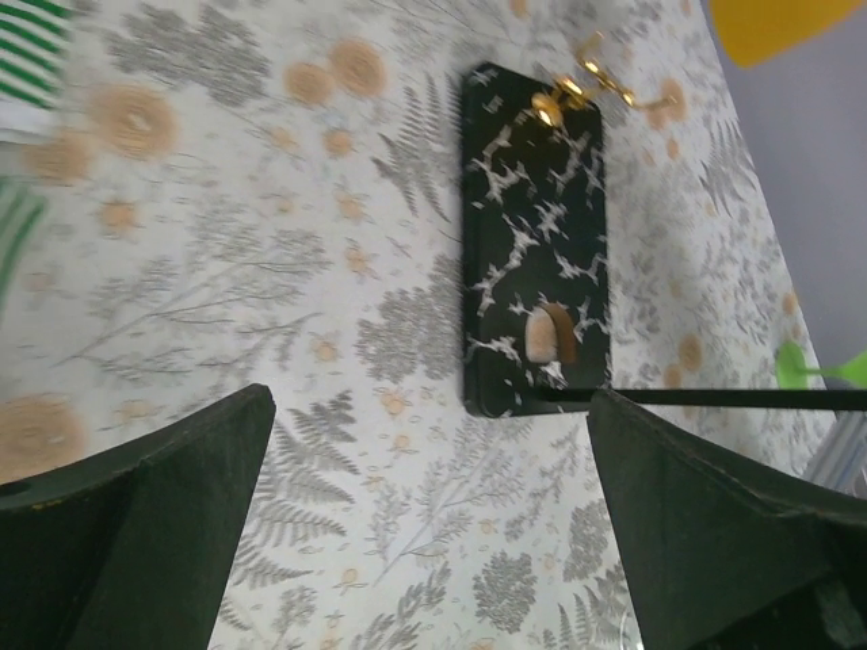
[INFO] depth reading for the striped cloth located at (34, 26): 9.7in.
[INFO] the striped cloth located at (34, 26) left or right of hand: Left.
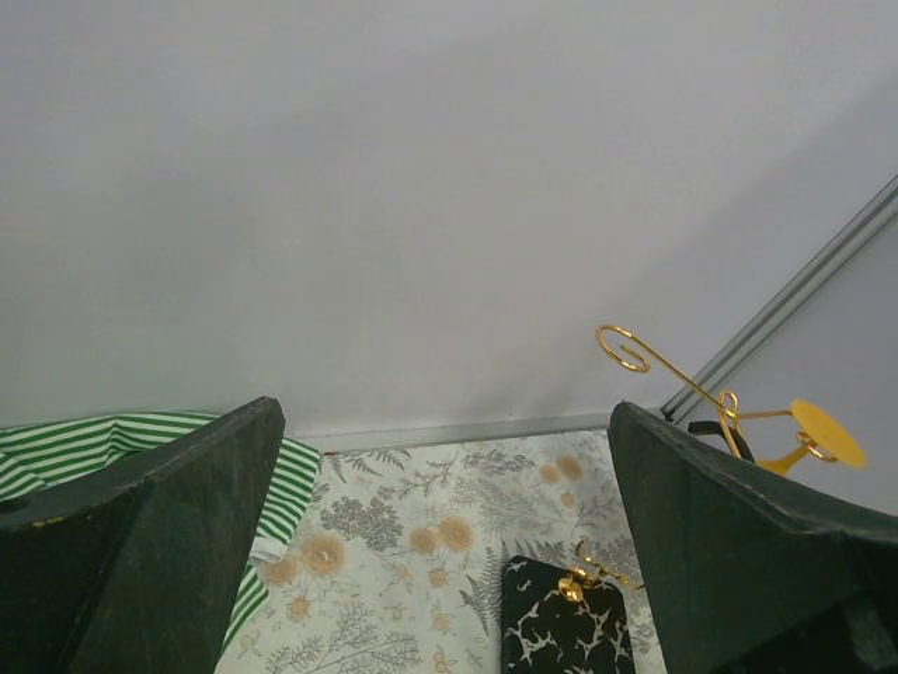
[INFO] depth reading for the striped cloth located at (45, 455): 17.5in.
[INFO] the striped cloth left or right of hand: Left.
